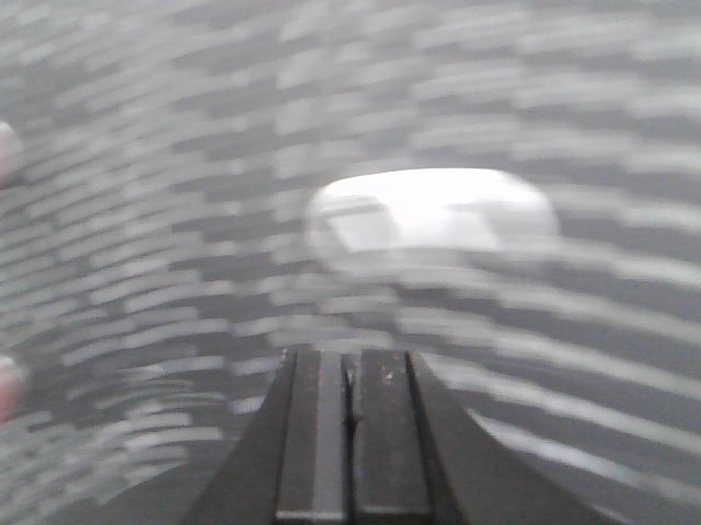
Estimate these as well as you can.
Estimate the camera's range to the point at (381, 307).
A. 18.3 cm
B. 11.5 cm
C. 29.2 cm
D. 7.2 cm
A. 18.3 cm

Estimate the camera's range to the point at (237, 293).
A. 12.4 cm
B. 34.9 cm
C. 20.8 cm
D. 58.4 cm
C. 20.8 cm

Estimate the camera's range to the point at (257, 433).
A. 16.3 cm
B. 8.0 cm
B. 8.0 cm

Estimate the camera's range to the point at (313, 490).
A. 14.1 cm
B. 6.7 cm
B. 6.7 cm

Estimate the camera's range to the point at (300, 79).
A. 19.1 cm
B. 28.0 cm
A. 19.1 cm

Estimate the camera's range to the point at (237, 296).
A. 20.8 cm
B. 12.5 cm
A. 20.8 cm

So how far away from us is the point at (193, 374) in this picture?
A. 2.7 cm
B. 21.8 cm
C. 10.9 cm
D. 5.5 cm
B. 21.8 cm

What is the distance between the point at (381, 307) and the point at (237, 293), measured point to point?
A. 0.7 cm
B. 2.9 cm
C. 1.5 cm
D. 6.0 cm
D. 6.0 cm

